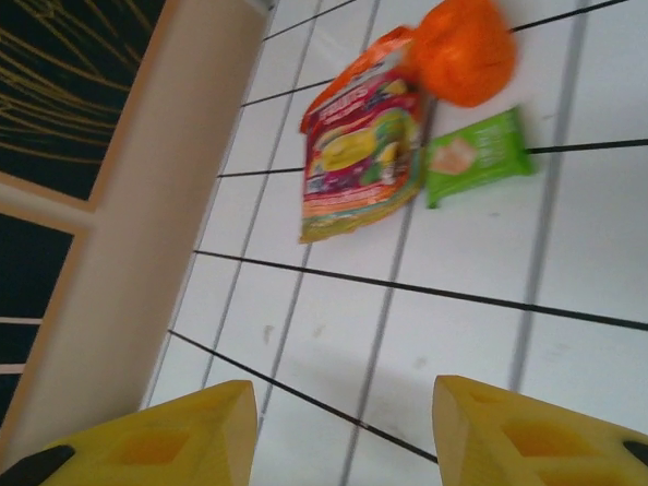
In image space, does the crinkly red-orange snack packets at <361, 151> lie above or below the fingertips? Above
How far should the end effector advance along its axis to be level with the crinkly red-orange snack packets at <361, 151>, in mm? 246 mm
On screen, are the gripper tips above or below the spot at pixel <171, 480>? Above
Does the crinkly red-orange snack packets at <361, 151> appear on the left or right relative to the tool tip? Right
